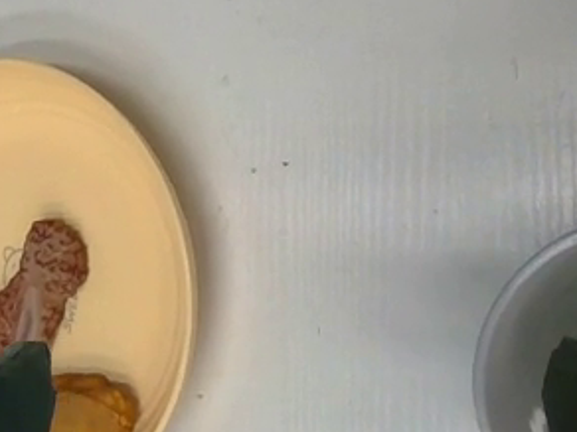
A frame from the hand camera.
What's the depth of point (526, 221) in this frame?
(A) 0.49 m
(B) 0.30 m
(B) 0.30 m
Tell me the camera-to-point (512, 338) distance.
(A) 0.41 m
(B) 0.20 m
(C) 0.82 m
(B) 0.20 m
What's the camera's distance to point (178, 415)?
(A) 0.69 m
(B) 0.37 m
(B) 0.37 m
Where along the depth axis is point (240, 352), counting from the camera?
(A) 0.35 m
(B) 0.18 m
(A) 0.35 m
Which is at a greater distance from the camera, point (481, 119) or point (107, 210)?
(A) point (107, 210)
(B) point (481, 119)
(A) point (107, 210)
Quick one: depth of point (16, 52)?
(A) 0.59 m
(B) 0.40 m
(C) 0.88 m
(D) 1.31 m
(B) 0.40 m
